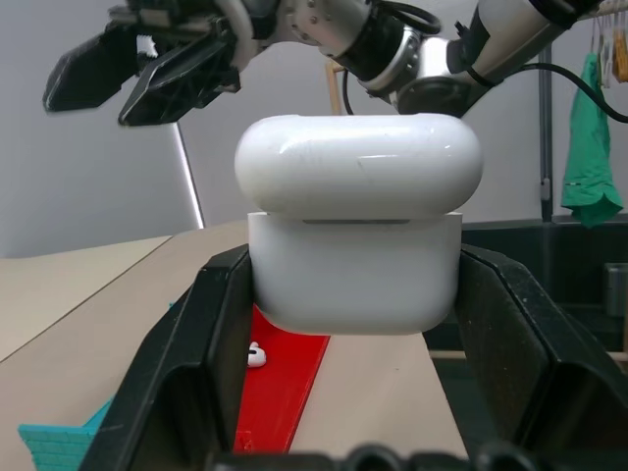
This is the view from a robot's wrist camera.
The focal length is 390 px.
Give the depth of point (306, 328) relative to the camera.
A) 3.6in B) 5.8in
A) 3.6in

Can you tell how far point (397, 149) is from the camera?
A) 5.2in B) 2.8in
B) 2.8in

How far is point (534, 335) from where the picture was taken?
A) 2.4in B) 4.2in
A) 2.4in

